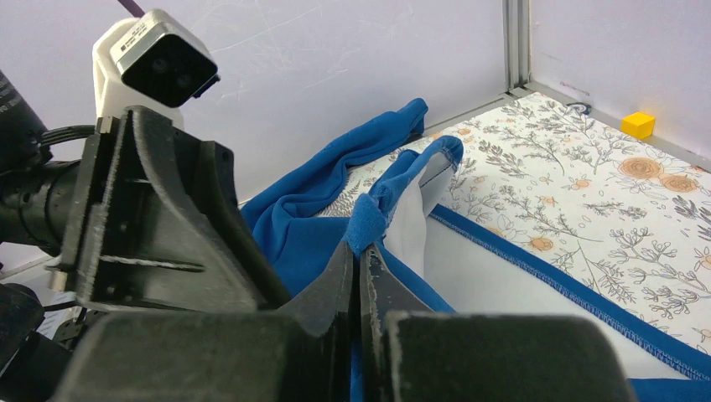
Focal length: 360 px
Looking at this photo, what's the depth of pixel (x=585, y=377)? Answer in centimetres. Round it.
3
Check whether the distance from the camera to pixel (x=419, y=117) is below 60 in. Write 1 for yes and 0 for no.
1
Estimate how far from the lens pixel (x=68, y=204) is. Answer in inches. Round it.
8
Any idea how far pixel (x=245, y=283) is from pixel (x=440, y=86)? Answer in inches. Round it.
23
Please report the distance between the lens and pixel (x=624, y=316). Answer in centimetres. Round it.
29
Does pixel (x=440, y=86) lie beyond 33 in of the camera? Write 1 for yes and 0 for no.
0
